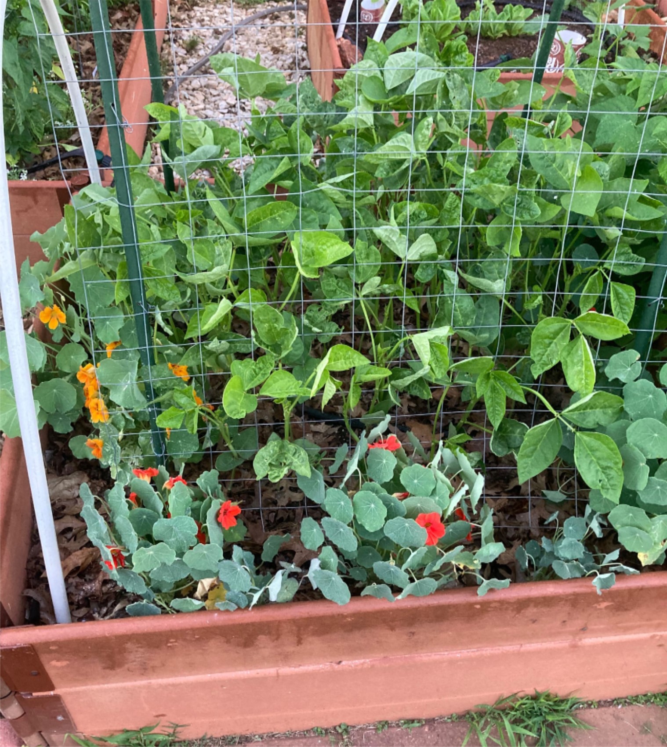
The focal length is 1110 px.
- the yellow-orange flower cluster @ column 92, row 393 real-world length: 0.4 ft
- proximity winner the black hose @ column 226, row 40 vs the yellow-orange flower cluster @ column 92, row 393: The yellow-orange flower cluster
